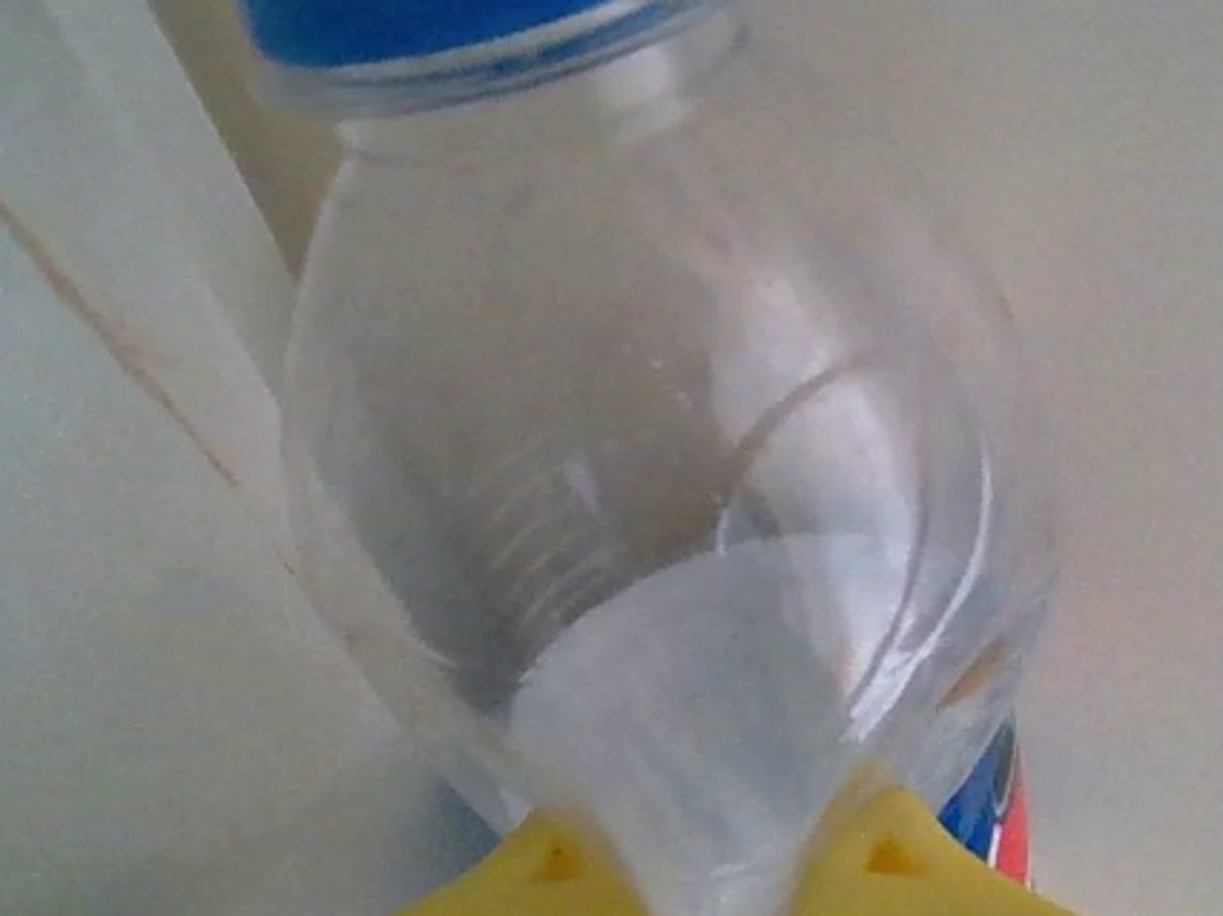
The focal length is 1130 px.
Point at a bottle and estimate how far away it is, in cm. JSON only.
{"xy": [667, 486], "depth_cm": 9.4}
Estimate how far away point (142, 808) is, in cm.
8.7
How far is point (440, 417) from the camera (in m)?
0.098
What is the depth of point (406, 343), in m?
0.098
